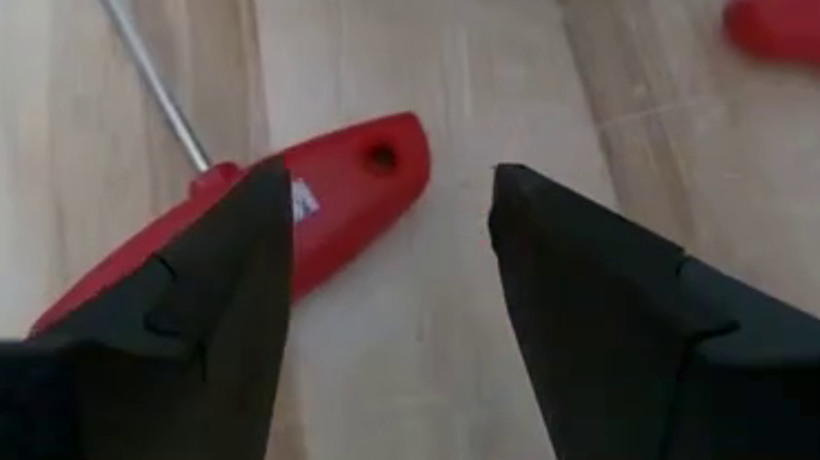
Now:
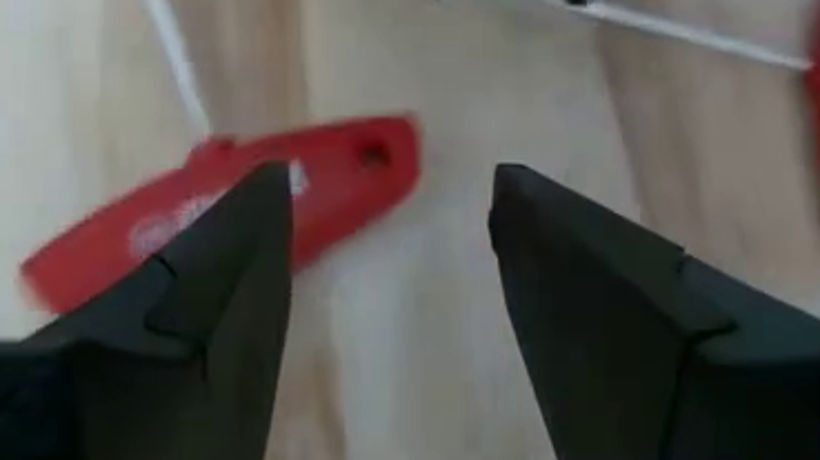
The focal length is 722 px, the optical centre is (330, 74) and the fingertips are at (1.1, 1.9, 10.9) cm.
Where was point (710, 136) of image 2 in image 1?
[697, 160]
